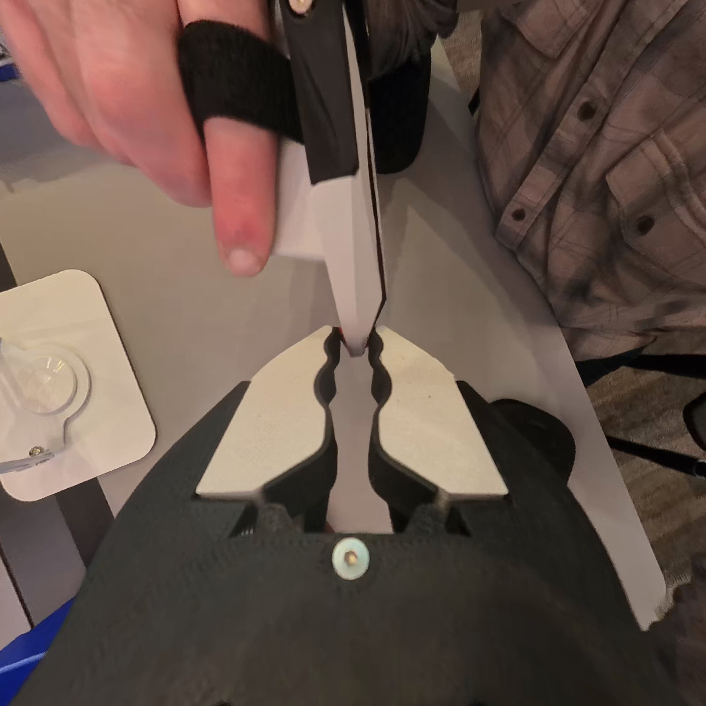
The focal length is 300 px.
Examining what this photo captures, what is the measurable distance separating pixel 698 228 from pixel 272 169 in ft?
0.914

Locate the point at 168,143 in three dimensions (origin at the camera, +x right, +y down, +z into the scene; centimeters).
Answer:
(-5.4, -6.2, 8.7)

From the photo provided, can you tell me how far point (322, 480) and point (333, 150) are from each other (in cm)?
8.8

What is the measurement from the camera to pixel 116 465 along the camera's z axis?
330 mm

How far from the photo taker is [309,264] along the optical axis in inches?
14.02

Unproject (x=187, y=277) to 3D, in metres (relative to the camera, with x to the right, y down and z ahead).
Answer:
(-0.193, -0.089, 0.345)

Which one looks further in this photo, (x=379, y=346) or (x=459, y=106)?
(x=459, y=106)

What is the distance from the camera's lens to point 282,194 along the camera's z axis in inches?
4.04

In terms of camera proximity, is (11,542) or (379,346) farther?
(11,542)

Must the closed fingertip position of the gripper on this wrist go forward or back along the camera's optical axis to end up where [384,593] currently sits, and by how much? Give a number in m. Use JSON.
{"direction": "back", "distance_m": 0.098}

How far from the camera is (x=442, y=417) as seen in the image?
0.080m

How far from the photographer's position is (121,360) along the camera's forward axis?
33.4cm

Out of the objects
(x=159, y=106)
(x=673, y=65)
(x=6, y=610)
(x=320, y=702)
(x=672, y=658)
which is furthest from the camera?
(x=6, y=610)

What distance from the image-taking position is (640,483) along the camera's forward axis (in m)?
1.177

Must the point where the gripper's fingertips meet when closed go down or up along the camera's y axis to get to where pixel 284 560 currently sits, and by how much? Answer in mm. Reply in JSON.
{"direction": "down", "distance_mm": 45}

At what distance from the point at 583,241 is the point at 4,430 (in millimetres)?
629

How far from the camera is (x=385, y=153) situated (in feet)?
1.162

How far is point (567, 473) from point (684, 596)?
228mm

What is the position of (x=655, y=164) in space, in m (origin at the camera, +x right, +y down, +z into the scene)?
(0.208, -0.129, 0.203)

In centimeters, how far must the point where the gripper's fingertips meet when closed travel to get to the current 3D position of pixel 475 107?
41.7

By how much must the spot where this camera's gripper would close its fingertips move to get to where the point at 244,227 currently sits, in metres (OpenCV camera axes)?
(-0.036, -0.031, -0.046)

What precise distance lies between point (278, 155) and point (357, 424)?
0.299 metres

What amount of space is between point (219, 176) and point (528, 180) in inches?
12.25

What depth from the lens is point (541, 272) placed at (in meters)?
0.345

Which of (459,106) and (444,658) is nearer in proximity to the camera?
(444,658)

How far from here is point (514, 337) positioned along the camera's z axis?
372 mm

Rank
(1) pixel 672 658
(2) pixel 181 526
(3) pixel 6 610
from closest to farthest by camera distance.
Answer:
(2) pixel 181 526 → (1) pixel 672 658 → (3) pixel 6 610
